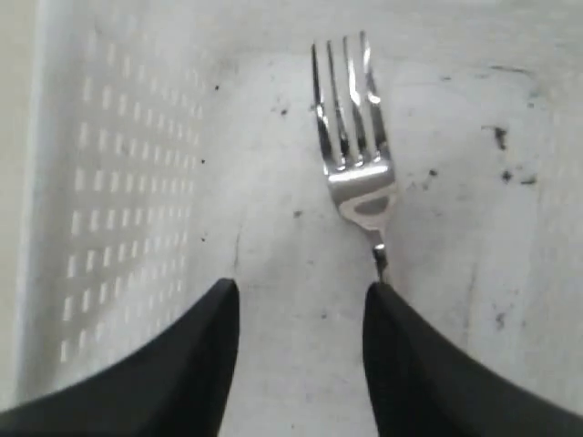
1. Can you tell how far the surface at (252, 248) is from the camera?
About 0.182 meters
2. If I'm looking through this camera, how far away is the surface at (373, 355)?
About 0.107 meters
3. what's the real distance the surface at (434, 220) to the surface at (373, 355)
About 0.081 meters
